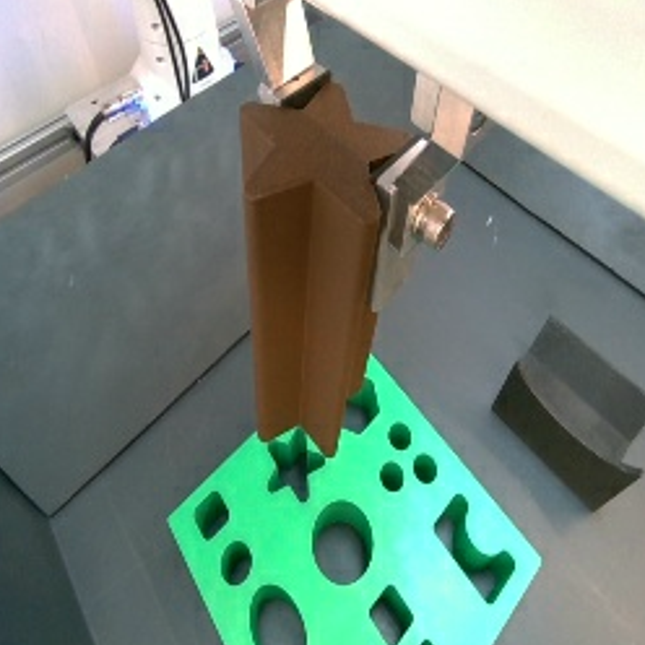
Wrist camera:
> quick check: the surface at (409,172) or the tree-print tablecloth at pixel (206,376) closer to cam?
I can't tell, because I don't see any tree-print tablecloth.
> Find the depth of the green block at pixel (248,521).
Maybe 35.7 cm.
